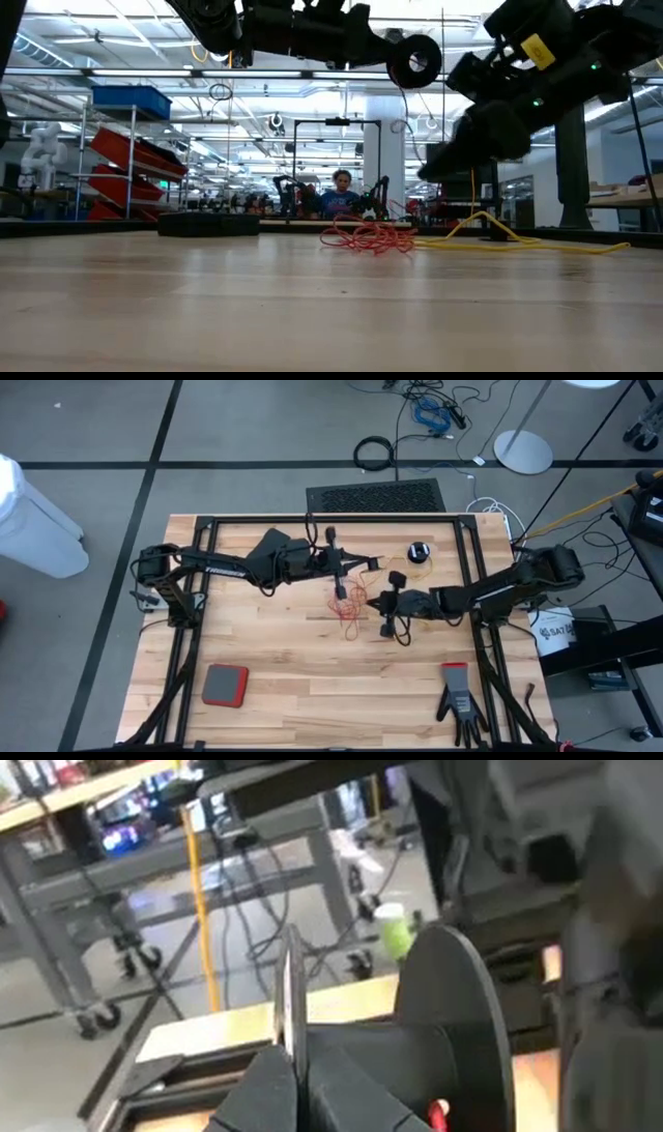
Which of the two, pixel (x=98, y=886) or pixel (x=374, y=814), is further from the camera?
pixel (x=374, y=814)

So how far away from us is pixel (x=71, y=830) in this picture (feet)? Digits only.
8.4

Tell me if pixel (x=176, y=995) is beyond 21 feet from the camera.
No

what depth is pixel (x=21, y=1094) at
(in feet) Digits only.
7.2

Find the distance between pixel (x=46, y=1087) and the camera. (in feet) Digits only.
7.1

